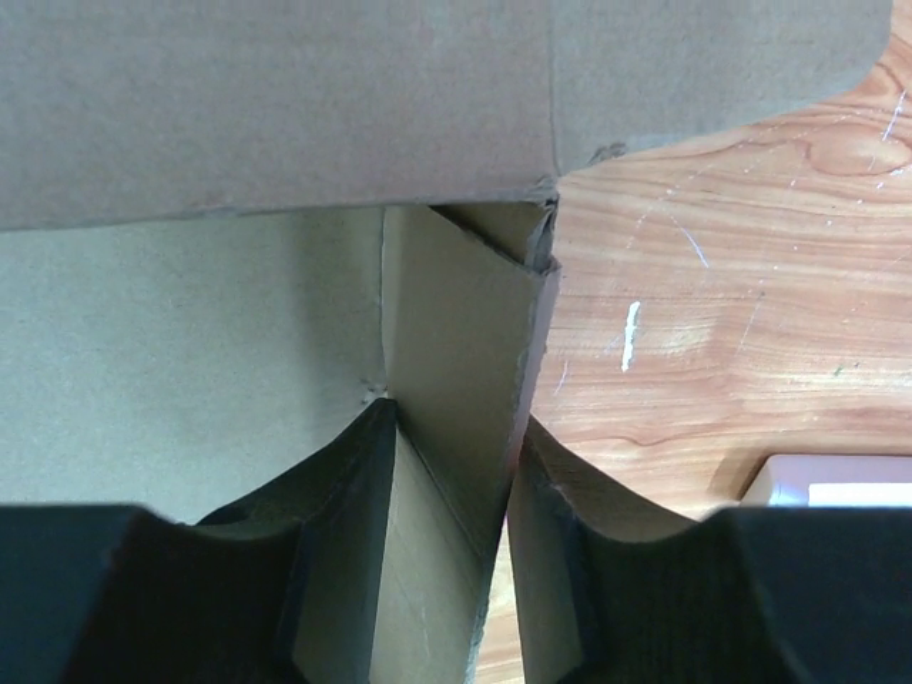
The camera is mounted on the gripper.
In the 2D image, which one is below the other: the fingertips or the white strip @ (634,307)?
In the 2D image, the fingertips are below the white strip @ (634,307).

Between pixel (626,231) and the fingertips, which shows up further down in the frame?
The fingertips are further down in the frame.

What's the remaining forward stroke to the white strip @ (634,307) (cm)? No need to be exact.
The white strip @ (634,307): 4 cm.

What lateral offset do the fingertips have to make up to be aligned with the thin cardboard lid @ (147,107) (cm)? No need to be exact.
For the thin cardboard lid @ (147,107): 3 cm left.

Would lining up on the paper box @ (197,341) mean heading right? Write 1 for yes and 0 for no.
0

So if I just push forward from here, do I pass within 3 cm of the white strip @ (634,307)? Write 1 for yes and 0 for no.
0

